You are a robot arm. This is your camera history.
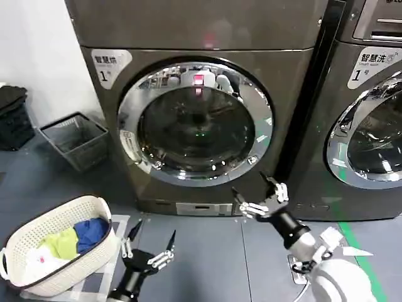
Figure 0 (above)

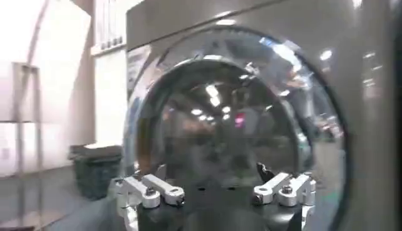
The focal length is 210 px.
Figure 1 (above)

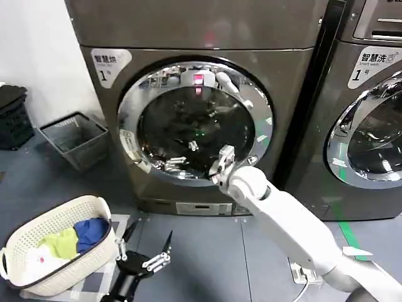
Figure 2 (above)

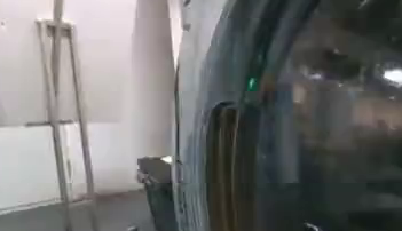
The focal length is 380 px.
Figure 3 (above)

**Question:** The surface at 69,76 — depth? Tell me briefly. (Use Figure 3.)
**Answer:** 1.53 m.

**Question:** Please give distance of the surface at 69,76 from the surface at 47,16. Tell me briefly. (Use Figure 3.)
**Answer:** Estimated: 0.24 m.

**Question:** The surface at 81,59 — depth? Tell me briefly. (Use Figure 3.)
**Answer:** It's about 1.56 m away.

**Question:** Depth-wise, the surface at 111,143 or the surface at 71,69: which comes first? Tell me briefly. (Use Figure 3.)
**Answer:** The nearer one is the surface at 71,69.

